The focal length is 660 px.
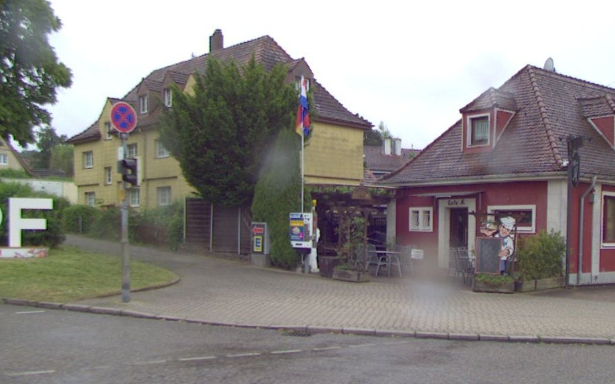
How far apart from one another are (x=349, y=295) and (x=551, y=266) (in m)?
6.21

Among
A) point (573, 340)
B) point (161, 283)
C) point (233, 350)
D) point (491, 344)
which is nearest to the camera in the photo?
point (233, 350)

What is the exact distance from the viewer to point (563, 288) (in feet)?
58.7

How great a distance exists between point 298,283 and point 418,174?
26.3 ft

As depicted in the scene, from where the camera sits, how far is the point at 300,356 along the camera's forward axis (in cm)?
885

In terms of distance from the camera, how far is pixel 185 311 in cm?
1285

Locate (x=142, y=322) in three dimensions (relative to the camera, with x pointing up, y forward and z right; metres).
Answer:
(-2.22, 11.77, -2.91)

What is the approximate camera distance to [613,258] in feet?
69.2

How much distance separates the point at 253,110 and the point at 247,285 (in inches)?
260

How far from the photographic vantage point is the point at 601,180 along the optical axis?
2058 cm

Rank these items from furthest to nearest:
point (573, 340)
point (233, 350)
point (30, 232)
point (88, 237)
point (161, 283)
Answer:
point (88, 237) > point (30, 232) > point (161, 283) > point (573, 340) > point (233, 350)

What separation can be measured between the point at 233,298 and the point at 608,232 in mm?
13540

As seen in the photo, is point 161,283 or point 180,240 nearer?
point 161,283

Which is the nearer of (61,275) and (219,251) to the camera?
(61,275)

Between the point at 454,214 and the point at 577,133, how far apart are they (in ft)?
18.1

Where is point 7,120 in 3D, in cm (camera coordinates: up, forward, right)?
(248, 2516, -1098)

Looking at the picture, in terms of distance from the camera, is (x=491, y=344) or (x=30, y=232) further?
(x=30, y=232)

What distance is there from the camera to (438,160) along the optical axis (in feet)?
78.0

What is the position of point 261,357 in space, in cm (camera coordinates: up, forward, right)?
(-216, 885, -62)

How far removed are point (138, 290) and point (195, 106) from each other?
8.30 m

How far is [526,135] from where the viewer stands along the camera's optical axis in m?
21.5

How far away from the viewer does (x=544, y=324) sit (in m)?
12.3

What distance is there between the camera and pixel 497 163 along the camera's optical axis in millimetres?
21413
